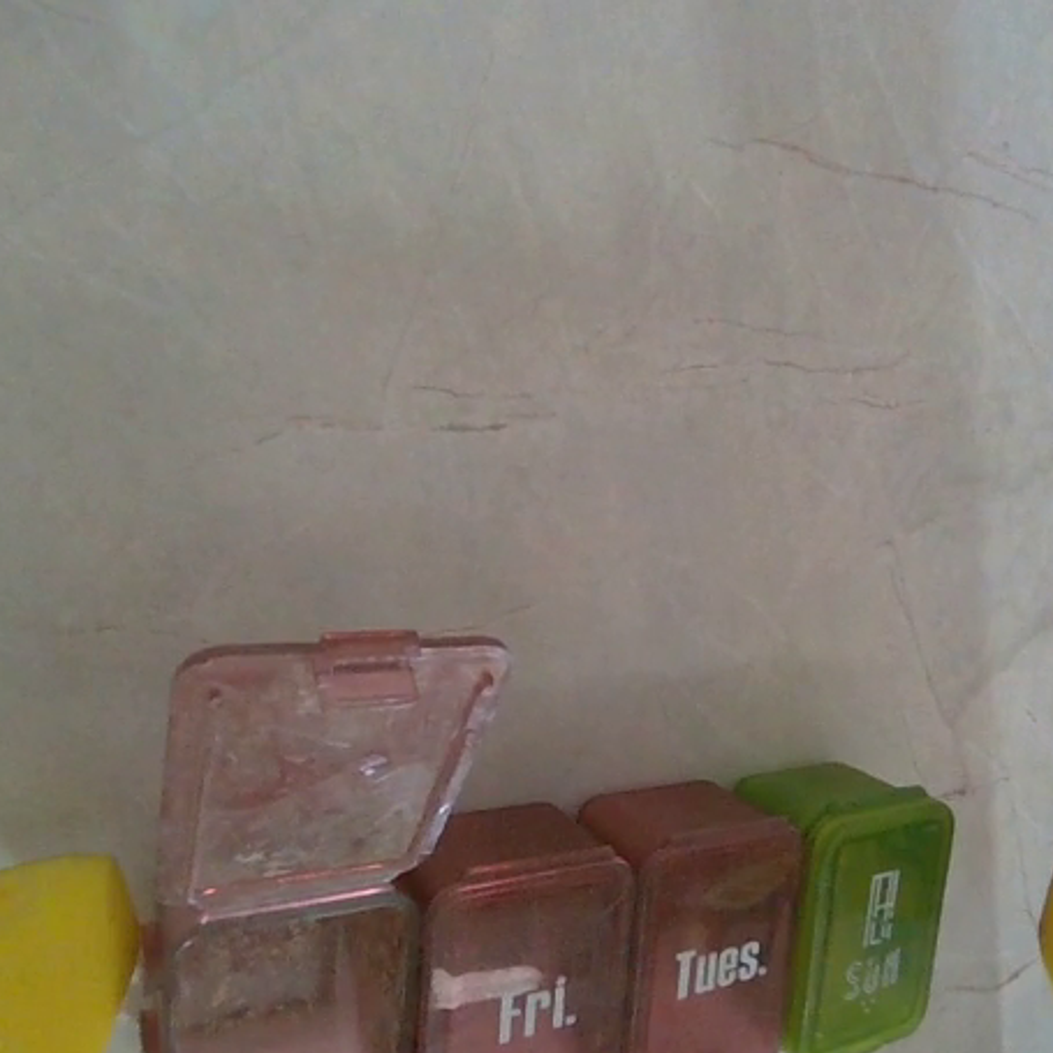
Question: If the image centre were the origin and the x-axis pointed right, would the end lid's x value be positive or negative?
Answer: negative

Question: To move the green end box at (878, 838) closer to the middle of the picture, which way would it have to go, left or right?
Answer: left

